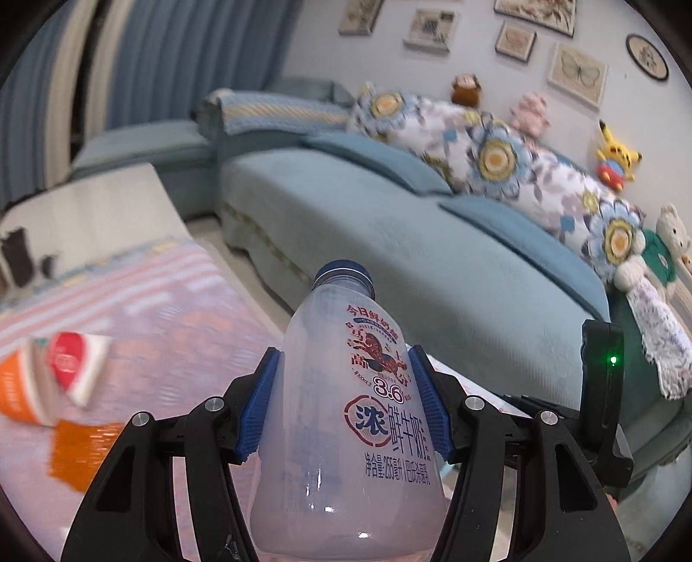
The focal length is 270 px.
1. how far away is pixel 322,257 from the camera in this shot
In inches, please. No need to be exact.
27 in.
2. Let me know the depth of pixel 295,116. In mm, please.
1008 mm.
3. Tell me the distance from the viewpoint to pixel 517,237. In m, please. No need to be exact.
0.67 m.
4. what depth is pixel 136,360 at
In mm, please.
223 mm.
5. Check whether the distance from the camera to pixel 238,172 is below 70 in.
Yep.
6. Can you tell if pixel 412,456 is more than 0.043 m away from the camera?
Yep.
